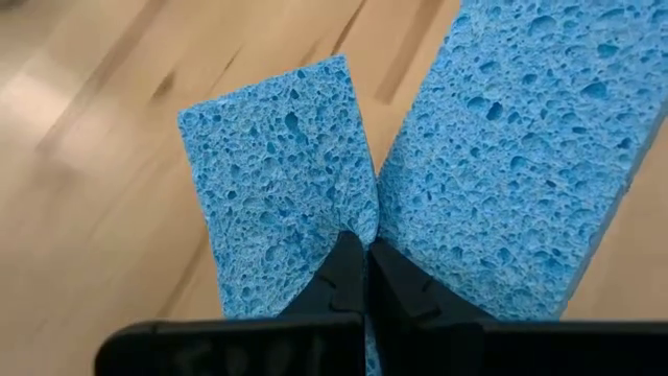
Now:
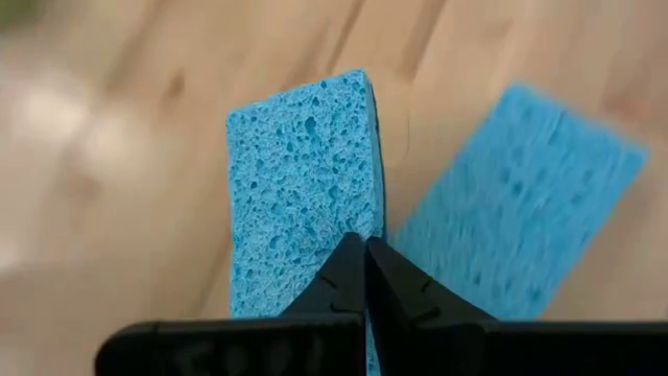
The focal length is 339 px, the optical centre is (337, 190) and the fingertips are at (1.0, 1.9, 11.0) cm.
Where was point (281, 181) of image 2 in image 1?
[266, 187]
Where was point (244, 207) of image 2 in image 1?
[224, 220]
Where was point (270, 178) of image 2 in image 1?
[252, 184]
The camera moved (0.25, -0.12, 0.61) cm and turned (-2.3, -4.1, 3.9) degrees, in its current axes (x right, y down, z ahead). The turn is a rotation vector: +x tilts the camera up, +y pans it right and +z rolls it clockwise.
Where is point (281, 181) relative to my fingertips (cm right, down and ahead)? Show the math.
Match in image 1: (266, 187)
Lens distortion: small
With the camera's turn undone = (266, 187) rotated by (2.3, 4.1, -3.9) degrees = (290, 177)
Shift in x = 290 − 281 = 9 px, too small to triangulate
Depth ≈ 12.5 cm
Right of the camera = (x − centre x) × depth / focal length = (281 − 337) × 12.5 / 339 = -2.1 cm
Down from the camera = (y − centre y) × depth / focal length = (181 − 190) × 12.5 / 339 = -0.3 cm
Offset = (right, down, depth) − fingertips = (-2.1, -0.3, 12.5) − (1.0, 1.9, 11.0) = (-3.1, -2.2, 1.5) cm
Between the fingers? no
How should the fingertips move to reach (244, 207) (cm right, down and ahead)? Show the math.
Match in image 1: (224, 220)
Lens distortion: small
With the camera's turn undone = (224, 220) rotated by (2.3, 4.1, -3.9) degrees = (252, 212)
Shift in x = 252 − 244 = 8 px, too small to triangulate
Depth ≈ 12.9 cm
Right of the camera = (x − centre x) × depth / focal length = (244 − 337) × 12.9 / 339 = -3.5 cm
Down from the camera = (y − centre y) × depth / focal length = (207 − 190) × 12.9 / 339 = 0.6 cm
Offset = (right, down, depth) − fingertips = (-3.5, 0.6, 12.9) − (1.0, 1.9, 11.0) = (-4.5, -1.3, 1.9) cm
Between the fingers? no
